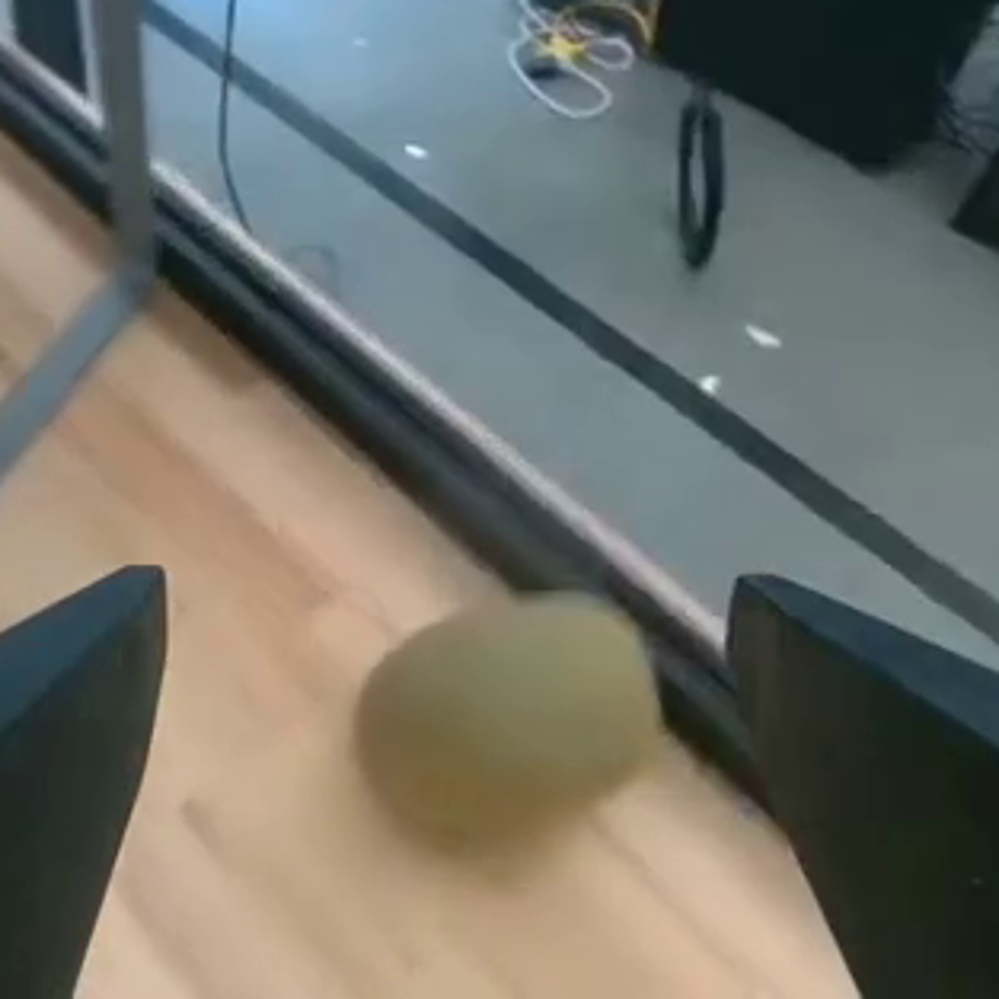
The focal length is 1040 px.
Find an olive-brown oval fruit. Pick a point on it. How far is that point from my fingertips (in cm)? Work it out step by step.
Where the fingertips would meet: at (471, 609), depth ≈ 10.9 cm
Olive-brown oval fruit: at (512, 713), depth ≈ 22.8 cm
Ahead = object depth - fingertip depth = 22.8 - 10.9 = 11.9 cm
Right of the fingertips ≈ 2.0 cm
Down from the fingertips ≈ 4.3 cm
Distance = √(ahead² + right² + down²) = √(11.9² + 2.0² + 4.3²) = 12.8 cm
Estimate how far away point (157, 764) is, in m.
0.251
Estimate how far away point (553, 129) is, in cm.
212.8
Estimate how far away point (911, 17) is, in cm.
199.2
